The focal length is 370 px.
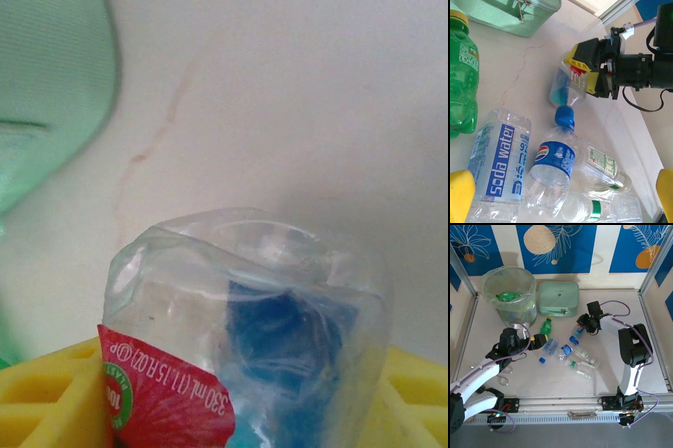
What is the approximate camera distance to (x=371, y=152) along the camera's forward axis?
0.104m

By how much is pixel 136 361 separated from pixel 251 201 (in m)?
0.073

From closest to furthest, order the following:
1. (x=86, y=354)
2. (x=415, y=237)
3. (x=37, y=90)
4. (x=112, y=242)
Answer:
(x=86, y=354) → (x=415, y=237) → (x=37, y=90) → (x=112, y=242)

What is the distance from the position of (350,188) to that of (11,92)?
4.35 inches

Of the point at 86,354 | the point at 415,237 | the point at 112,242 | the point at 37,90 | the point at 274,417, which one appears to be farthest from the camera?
the point at 112,242

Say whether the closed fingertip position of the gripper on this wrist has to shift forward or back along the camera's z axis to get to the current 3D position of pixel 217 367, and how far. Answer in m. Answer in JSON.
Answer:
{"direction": "back", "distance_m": 0.031}

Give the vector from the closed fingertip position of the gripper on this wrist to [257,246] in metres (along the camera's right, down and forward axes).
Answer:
(0.009, -0.026, 0.026)

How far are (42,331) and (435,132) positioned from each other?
8.54 inches

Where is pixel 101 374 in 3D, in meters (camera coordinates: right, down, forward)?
(-0.024, 0.029, 0.071)

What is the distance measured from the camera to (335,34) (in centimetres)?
10.4

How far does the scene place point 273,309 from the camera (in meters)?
0.064

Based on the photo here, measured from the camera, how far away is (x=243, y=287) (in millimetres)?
66

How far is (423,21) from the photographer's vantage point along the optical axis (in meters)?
0.092

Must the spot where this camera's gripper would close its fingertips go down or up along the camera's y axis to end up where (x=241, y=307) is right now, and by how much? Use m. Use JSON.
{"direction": "up", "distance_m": 0.019}

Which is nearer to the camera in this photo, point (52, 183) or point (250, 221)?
point (250, 221)

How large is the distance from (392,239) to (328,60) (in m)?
0.055

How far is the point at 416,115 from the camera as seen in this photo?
0.097 m

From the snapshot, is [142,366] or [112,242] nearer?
[142,366]

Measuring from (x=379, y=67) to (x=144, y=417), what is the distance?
0.335ft

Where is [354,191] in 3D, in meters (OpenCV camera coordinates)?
(0.039, -0.010, 0.109)

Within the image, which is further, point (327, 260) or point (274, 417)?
point (327, 260)

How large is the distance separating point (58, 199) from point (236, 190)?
0.102 meters

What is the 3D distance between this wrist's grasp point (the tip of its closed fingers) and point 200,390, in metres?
0.032

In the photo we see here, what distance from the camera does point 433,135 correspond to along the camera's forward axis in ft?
0.314

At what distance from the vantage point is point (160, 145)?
144mm

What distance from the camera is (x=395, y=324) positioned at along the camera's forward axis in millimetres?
109

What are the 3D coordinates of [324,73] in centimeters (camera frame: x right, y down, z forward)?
(2.9, -4.4, 10.7)
